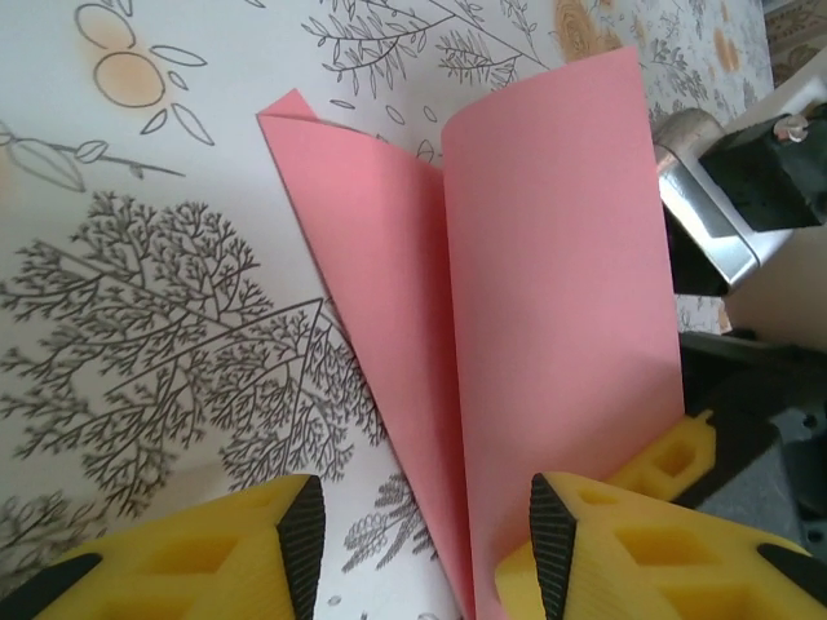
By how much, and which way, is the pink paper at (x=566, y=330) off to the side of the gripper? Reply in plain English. The left-right offset of the pink paper at (x=566, y=330) with respect to the end effector is 3.2 cm right.
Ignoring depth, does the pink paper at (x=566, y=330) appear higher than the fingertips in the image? Yes.
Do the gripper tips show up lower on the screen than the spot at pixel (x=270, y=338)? Yes.
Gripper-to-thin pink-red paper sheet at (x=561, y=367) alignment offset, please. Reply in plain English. Along its own axes, the gripper should go toward the thin pink-red paper sheet at (x=561, y=367) by 3.1 cm right and 1.0 cm up.
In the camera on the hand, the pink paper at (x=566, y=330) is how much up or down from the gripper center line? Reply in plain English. The up/down move of the end effector in its own frame that lines it up with the pink paper at (x=566, y=330) is 1.8 cm up.
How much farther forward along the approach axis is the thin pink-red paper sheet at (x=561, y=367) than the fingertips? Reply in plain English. The along-axis distance from the fingertips to the thin pink-red paper sheet at (x=561, y=367) works out to 2.9 cm.
